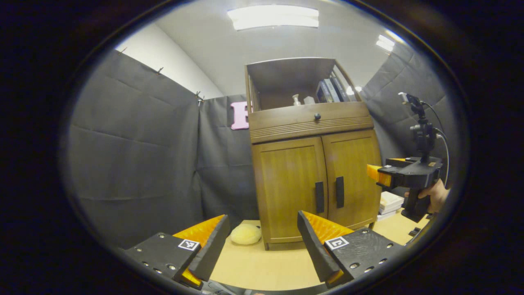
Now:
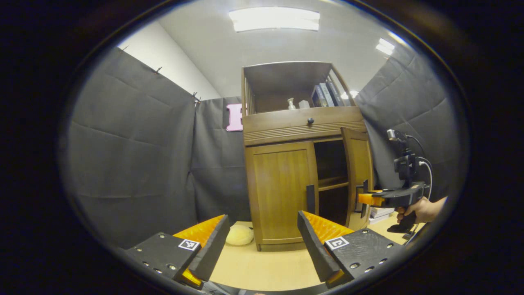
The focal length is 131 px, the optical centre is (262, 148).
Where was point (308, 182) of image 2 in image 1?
[316, 179]
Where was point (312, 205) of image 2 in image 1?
[322, 202]
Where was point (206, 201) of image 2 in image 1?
[213, 201]
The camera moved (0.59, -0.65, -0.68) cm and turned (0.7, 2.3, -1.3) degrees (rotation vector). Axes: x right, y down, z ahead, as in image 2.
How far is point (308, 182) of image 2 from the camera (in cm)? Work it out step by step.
In image 1: (316, 179)
Lens distortion: too large to triangulate
Depth ≈ 44.6 cm
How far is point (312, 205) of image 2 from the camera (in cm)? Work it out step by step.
In image 1: (322, 202)
Lens distortion: too large to triangulate
Depth ≈ 40.3 cm
